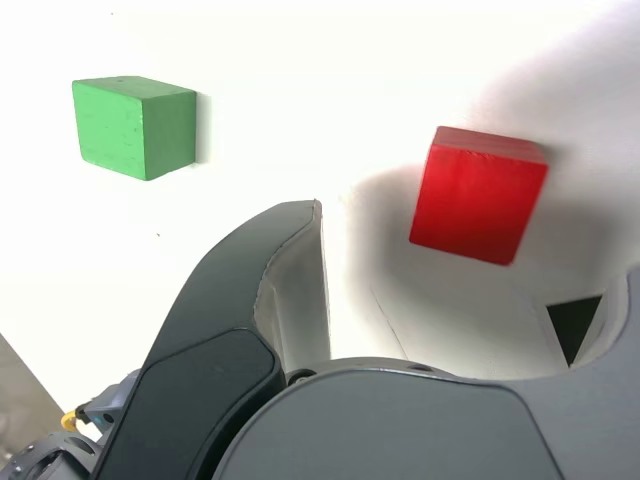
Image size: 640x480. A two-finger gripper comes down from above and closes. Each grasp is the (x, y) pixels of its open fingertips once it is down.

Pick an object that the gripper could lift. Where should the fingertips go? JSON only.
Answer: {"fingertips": [[155, 188], [156, 42]]}

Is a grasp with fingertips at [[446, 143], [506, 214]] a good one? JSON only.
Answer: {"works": false, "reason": "too_narrow"}

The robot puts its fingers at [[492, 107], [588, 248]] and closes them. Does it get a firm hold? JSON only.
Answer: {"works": false, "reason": "slips"}

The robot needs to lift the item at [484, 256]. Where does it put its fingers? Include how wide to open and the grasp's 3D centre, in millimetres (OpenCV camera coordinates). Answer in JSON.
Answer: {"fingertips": [[400, 168], [549, 200]], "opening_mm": 62, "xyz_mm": [66, -24, 167]}

